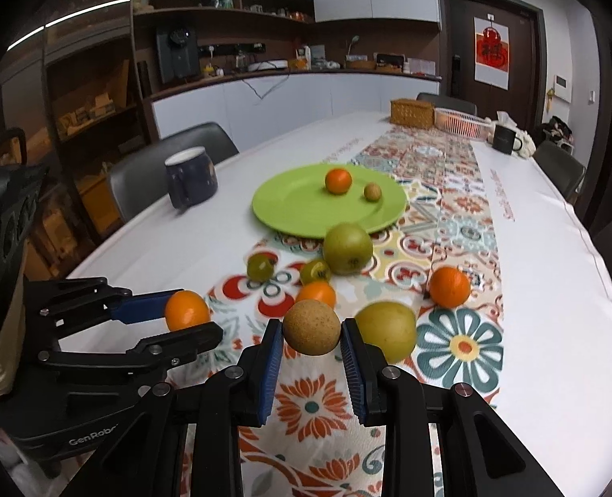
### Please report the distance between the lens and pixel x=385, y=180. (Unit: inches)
approx. 14.4in

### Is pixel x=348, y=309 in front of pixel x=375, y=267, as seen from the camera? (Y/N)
Y

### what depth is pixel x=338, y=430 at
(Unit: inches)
approx. 5.2in

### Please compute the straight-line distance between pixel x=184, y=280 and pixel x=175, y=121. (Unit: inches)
approx. 35.9in

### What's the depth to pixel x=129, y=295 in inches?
approx. 4.9in

